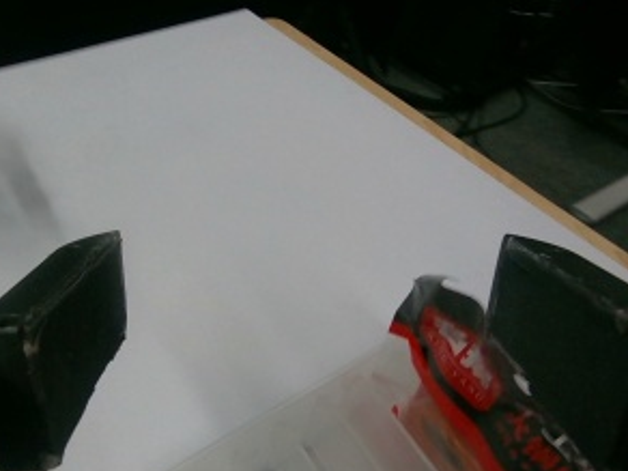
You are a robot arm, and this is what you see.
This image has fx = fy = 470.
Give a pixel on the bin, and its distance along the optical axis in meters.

column 310, row 454, 0.274 m

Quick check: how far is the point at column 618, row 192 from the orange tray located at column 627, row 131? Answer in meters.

I can't spot any orange tray.

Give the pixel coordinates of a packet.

column 461, row 386

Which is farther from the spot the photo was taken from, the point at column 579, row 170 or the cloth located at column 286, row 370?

I don't see the cloth anywhere in the frame.

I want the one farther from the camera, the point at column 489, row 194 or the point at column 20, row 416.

I'd go with the point at column 489, row 194.

